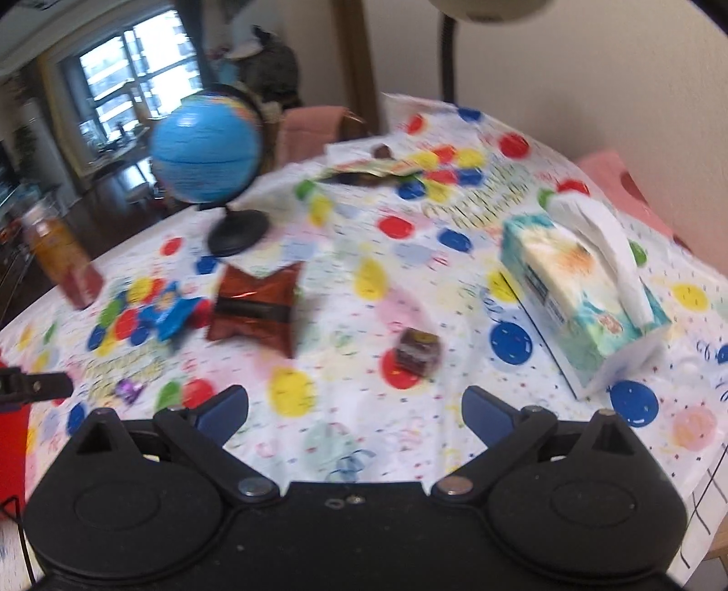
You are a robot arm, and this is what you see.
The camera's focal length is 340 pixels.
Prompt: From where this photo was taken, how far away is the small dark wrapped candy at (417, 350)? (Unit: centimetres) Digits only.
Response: 26.1

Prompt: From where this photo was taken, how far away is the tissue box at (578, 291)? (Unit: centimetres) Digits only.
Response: 21.2

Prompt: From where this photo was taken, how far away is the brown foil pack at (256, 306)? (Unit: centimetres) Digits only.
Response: 28.9

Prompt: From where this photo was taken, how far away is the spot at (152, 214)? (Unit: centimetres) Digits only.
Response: 233.3

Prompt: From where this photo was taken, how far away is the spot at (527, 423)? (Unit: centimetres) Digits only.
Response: 7.9

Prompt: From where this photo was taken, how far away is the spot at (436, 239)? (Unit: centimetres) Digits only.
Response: 36.7

